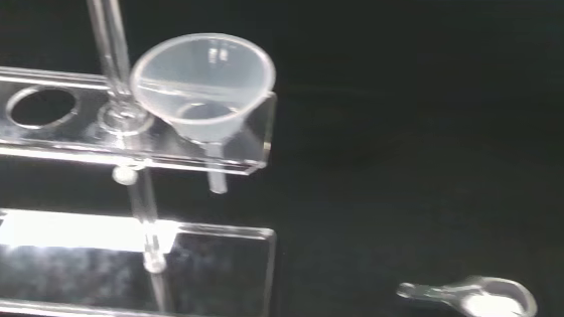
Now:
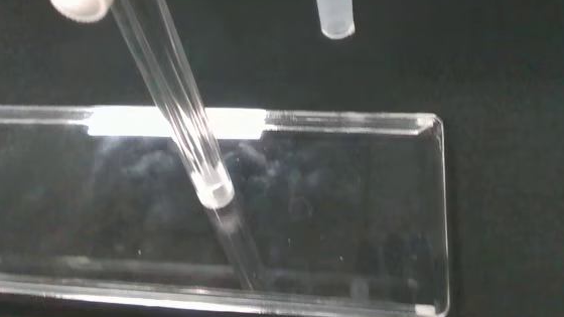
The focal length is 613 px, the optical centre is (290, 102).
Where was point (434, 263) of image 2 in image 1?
[262, 301]
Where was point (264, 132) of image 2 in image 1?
[182, 234]
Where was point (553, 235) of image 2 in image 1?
[319, 290]
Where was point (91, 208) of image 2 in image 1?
[85, 272]
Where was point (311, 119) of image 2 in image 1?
[208, 228]
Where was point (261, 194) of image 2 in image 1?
[179, 266]
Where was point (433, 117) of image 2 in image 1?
[271, 230]
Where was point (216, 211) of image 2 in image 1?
[154, 274]
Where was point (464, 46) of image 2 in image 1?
[294, 192]
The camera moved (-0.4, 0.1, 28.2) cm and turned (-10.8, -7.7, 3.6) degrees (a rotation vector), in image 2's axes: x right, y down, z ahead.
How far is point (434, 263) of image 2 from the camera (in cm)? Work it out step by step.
Match in image 1: (262, 301)
Lens distortion: small
Corrected for the turn = (262, 301) rotated by (10.8, 7.7, -3.6) degrees = (353, 178)
Shift in y = 178 − 263 = -85 px
Pixels from centre = 178 − 102 = 76 px
Depth = (focal length × move down − pixels from centre × move ahead) ÷ shift = (613 × 0.1 − 76 × 28.2) ÷ (-85) = (61.3 − 2143.2) ÷ (-85) = -2081.9 ÷ (-85) = 24.5 cm
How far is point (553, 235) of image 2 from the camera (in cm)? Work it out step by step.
Match in image 1: (319, 290)
Lens distortion: small
Corrected for the turn = (319, 290) rotated by (10.8, 7.7, -3.6) degrees = (408, 166)
Shift in x = 408 − 553 = -145 px
Pixels from centre = 408 − 290 = 118 px
Depth = (focal length × move right − pixels from centre × move ahead) ÷ shift = (613 × (-0.4) − 118 × 28.2) ÷ (-145) = (-245.2 − 3327.6) ÷ (-145) = -3572.8 ÷ (-145) = 24.6 cm
